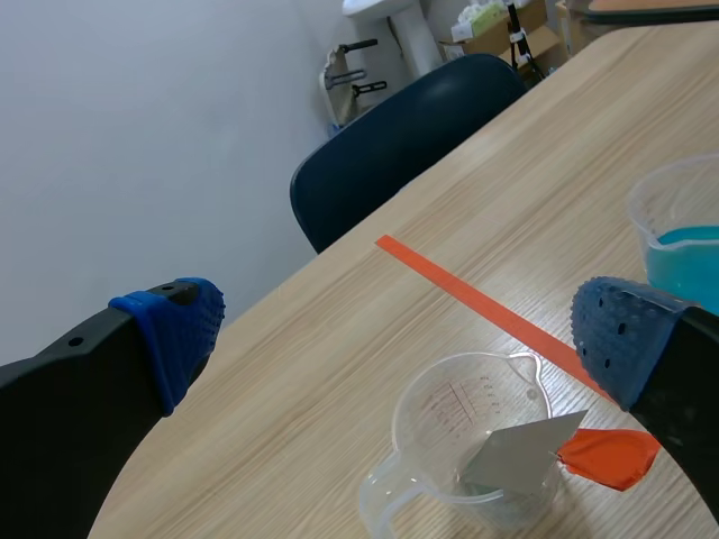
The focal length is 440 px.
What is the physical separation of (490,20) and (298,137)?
103.9 centimetres

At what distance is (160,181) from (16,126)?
1.421 feet

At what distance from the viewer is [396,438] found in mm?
267

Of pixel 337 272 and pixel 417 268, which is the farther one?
pixel 337 272

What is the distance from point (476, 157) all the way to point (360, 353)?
338 mm

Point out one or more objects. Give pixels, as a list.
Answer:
- cup (472, 448)

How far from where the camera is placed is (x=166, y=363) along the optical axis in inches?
3.73

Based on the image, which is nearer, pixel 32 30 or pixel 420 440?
pixel 420 440

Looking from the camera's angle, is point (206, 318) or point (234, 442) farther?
point (234, 442)

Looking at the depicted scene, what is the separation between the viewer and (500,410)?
31.4cm

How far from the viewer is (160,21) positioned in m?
1.525

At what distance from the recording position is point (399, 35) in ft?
7.448

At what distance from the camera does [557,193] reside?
492 mm

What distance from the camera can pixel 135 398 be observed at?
0.284ft

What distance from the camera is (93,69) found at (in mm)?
1423

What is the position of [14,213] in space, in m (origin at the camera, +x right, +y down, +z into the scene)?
(-1.084, -0.202, 1.356)

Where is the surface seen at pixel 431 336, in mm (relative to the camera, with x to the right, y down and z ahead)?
(67, 56, 429)

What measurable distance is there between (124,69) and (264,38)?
23.87 inches
